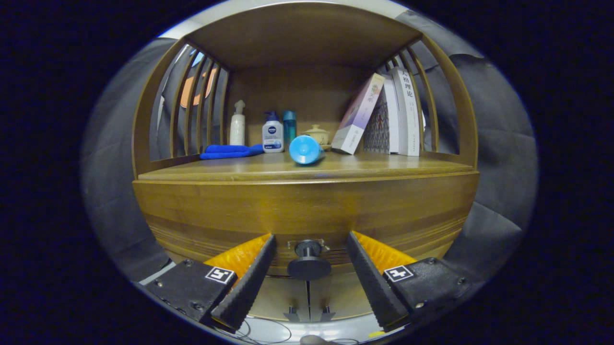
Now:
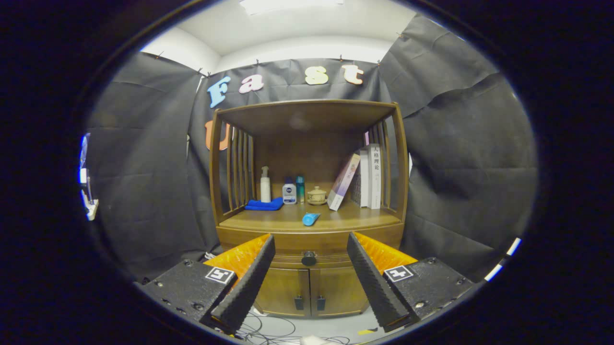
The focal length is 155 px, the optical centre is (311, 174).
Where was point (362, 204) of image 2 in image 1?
[392, 148]
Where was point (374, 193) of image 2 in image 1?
[411, 130]
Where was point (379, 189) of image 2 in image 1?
[416, 126]
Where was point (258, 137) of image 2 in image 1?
[236, 73]
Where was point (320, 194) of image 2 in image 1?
[322, 133]
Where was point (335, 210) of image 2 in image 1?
[349, 152]
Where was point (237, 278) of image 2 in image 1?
on the gripper
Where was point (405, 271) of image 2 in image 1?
on the gripper
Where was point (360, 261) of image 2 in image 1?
on the gripper
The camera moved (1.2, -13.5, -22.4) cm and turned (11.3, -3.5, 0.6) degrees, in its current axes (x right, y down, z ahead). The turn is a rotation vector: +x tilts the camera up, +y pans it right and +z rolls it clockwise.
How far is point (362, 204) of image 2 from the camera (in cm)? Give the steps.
In image 1: (392, 148)
Lens distortion: too large to triangulate
Estimated depth ~ 53.6 cm
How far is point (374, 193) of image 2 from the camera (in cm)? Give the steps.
In image 1: (411, 130)
Lens distortion: too large to triangulate
Estimated depth ~ 50.0 cm
